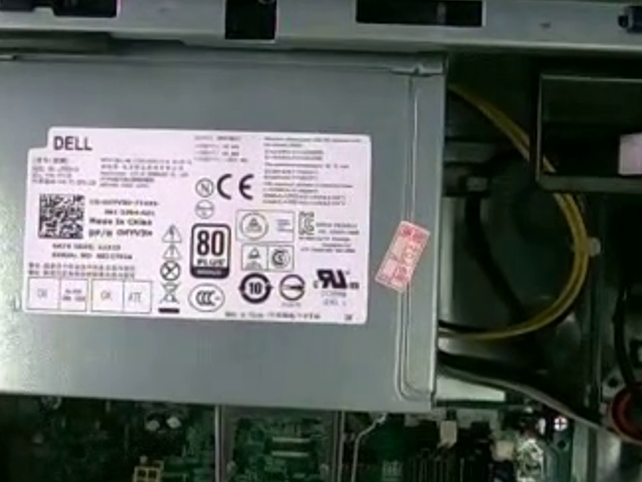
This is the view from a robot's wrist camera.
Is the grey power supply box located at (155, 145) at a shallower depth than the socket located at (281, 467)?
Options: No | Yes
Yes
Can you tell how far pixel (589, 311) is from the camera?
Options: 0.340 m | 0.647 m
0.340 m
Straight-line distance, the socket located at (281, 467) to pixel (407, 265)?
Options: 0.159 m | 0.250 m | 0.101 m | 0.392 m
0.159 m
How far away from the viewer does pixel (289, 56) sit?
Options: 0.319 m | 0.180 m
0.180 m
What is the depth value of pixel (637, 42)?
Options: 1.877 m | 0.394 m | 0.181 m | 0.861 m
0.181 m
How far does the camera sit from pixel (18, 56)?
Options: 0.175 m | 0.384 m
0.175 m
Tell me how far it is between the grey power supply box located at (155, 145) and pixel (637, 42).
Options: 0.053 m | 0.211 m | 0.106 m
0.106 m
